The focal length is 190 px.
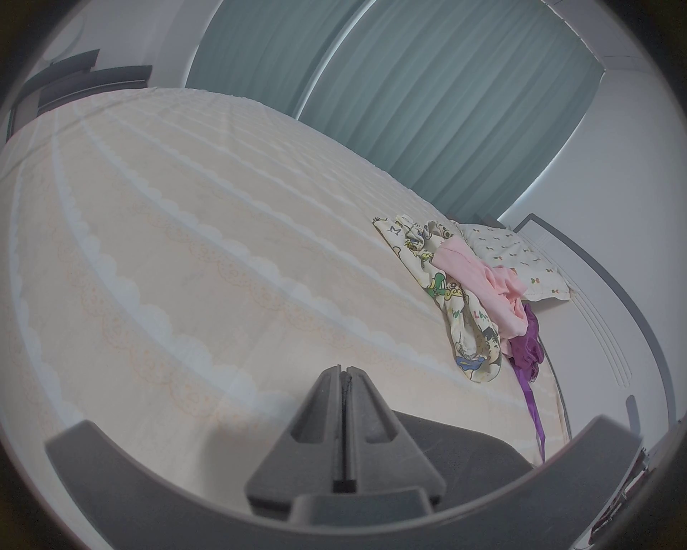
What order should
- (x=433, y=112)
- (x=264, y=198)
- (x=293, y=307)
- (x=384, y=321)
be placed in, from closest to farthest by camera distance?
(x=293, y=307), (x=384, y=321), (x=264, y=198), (x=433, y=112)

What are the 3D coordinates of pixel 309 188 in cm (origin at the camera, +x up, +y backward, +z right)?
(14.0, -28.1, -5.4)

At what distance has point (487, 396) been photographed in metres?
0.176

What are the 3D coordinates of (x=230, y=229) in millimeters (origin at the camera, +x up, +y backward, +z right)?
(40, -145, -99)

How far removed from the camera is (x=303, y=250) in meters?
0.177

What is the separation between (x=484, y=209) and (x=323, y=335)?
1.745 m

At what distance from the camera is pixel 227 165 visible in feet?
0.684

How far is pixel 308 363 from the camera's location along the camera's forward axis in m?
0.111

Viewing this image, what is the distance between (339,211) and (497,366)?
296 millimetres

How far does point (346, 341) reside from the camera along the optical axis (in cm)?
13.6

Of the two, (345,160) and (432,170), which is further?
(432,170)

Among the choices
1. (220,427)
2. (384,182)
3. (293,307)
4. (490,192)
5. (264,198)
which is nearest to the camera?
(220,427)

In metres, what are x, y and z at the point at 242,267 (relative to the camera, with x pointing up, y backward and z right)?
(0.006, -0.129, -0.075)

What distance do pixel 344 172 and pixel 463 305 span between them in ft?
1.447

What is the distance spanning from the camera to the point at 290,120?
0.774 m

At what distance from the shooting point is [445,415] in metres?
0.131

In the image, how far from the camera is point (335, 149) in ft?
2.260

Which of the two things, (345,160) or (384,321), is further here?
(345,160)

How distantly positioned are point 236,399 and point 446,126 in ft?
5.344

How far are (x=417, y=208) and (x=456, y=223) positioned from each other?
2.000ft

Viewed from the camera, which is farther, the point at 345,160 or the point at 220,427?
the point at 345,160

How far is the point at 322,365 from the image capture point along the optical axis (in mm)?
115

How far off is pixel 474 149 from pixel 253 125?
143.5cm
